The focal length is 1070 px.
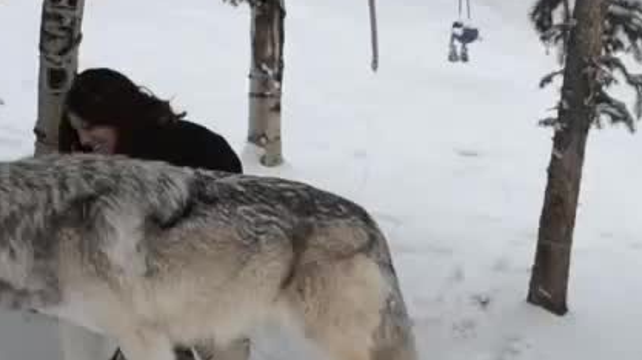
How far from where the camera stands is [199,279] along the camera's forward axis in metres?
4.28

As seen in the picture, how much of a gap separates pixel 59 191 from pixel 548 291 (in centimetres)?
367

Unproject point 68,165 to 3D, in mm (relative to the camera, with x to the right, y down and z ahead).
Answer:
(-1027, -60, 4292)

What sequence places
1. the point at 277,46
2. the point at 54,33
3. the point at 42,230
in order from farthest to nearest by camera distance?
the point at 277,46
the point at 54,33
the point at 42,230

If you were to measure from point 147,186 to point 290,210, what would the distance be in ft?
1.96

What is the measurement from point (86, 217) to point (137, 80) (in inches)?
520

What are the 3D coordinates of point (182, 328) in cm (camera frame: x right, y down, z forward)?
(-56, 61, 431)

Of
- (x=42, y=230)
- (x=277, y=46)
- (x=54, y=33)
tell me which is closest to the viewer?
(x=42, y=230)

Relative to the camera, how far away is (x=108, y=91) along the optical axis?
462 centimetres

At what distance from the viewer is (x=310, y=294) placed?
432cm

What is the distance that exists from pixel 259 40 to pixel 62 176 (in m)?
7.71

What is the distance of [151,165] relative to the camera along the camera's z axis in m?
4.39

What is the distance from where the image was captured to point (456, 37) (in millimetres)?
23711

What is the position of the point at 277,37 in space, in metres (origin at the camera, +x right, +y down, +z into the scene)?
(-0.48, -1.57, 11.83)

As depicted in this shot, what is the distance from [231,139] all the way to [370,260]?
377 inches

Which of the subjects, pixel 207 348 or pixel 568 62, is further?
pixel 568 62

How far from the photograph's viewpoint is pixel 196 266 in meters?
4.27

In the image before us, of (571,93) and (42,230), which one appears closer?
(42,230)

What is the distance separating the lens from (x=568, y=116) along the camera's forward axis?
6590 millimetres

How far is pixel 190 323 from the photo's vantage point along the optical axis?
4.31m

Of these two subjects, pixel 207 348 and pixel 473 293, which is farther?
pixel 473 293

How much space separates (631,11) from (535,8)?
2.06 feet

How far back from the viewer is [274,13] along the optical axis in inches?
464
